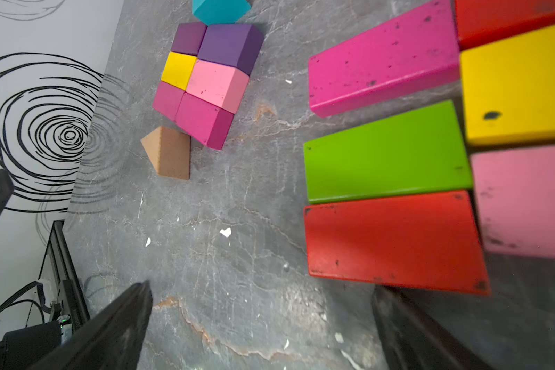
Horizontally, the yellow brick @ column 532, row 78 is offset from the gripper to the right.
I can touch the purple brick @ column 231, row 41 with my fingertips by moving 2.5 cm to the left, 8.4 cm up and 13.1 cm forward.
The up/down move of the end effector in its own frame that lines it up with the yellow brick @ column 532, row 78 is 7.7 cm up.
The yellow brick @ column 532, row 78 sits 7.0 cm from the camera.
